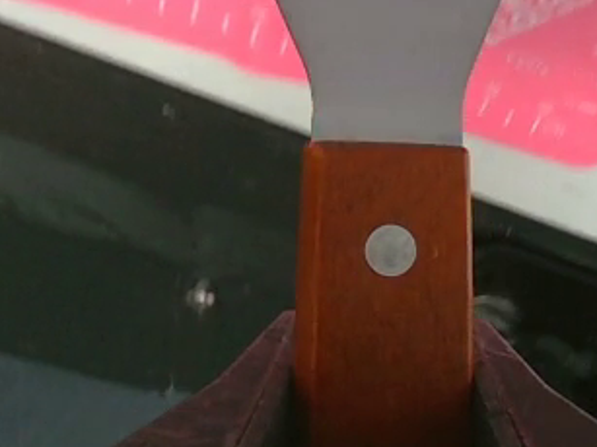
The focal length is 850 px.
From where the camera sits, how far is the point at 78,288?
1.047 ft

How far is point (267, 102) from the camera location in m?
0.274

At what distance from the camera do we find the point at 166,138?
283 mm

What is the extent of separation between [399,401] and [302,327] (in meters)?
0.016

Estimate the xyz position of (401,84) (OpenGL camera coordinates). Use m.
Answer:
(0.015, 0.020, -0.120)

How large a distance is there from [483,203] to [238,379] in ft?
0.663

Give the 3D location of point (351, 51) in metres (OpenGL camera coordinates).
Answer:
(0.008, 0.024, -0.119)

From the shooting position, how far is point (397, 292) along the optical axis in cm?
11.1

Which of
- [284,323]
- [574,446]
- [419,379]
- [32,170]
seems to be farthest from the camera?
[32,170]

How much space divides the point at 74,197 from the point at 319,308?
0.203 meters

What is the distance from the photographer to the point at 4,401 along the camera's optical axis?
1.162 ft

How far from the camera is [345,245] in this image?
112 mm

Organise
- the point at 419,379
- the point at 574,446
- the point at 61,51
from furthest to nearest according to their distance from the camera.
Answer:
the point at 61,51 > the point at 419,379 > the point at 574,446

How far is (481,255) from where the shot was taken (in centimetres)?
30.3

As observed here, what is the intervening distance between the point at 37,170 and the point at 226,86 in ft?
0.233

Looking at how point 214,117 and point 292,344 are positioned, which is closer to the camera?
point 292,344

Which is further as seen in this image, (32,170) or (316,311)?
(32,170)

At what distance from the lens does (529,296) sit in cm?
31.4

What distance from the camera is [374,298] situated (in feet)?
0.363

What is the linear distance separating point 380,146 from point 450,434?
3.9cm

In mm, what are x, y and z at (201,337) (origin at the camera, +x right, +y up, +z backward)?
(-36, -44, -331)

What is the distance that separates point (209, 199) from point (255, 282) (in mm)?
39

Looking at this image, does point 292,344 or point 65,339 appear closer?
point 292,344
